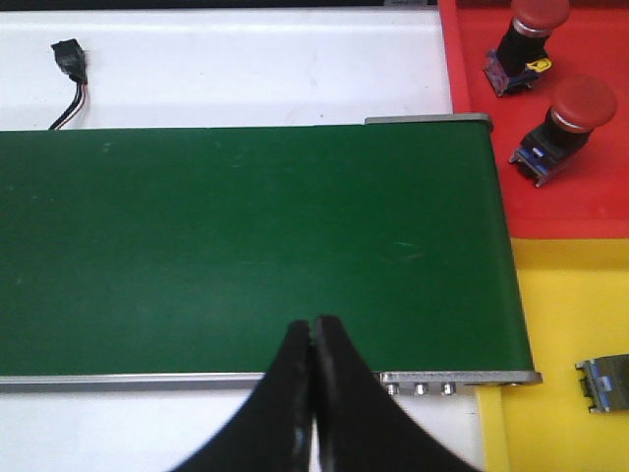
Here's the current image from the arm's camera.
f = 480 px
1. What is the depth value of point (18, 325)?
In this image, the depth of point (18, 325) is roughly 0.258 metres.
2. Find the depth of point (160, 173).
Measured from the camera, point (160, 173) is 0.294 metres away.
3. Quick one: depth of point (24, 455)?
From the viewpoint of this photo, point (24, 455) is 0.294 metres away.
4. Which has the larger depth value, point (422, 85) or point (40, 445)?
In terms of distance to the camera, between point (422, 85) and point (40, 445) the larger belongs to point (422, 85).
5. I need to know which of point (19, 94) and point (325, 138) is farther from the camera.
Comparing point (19, 94) with point (325, 138), the object at greater depth is point (19, 94).
